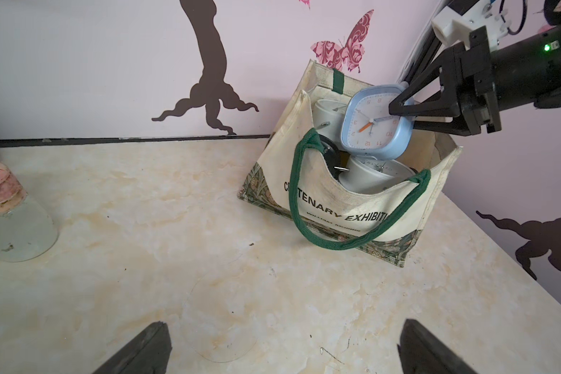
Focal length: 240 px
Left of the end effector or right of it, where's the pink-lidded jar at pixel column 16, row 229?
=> Left, as far as I can tell.
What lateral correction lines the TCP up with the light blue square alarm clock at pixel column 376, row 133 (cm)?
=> Should be 13.1 cm to the right.
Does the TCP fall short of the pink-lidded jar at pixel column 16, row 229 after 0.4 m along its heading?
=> no
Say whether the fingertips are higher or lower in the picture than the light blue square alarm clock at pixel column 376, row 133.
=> The fingertips are lower in the picture.
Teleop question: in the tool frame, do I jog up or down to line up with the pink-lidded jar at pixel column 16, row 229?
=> For pointing at the pink-lidded jar at pixel column 16, row 229, the required vertical shift in gripper coordinates is down.
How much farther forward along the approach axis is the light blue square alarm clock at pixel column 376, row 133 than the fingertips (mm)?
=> The light blue square alarm clock at pixel column 376, row 133: 268 mm.
